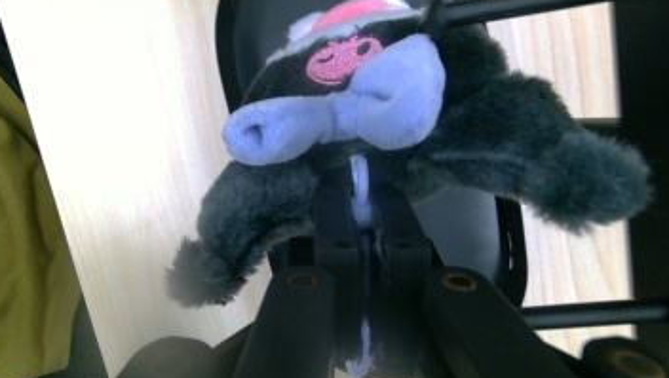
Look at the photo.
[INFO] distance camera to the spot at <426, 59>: 83 millimeters
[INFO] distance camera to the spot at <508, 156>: 86 millimeters
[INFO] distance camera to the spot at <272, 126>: 93 millimeters
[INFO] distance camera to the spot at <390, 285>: 78 millimeters
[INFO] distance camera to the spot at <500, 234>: 267 millimeters
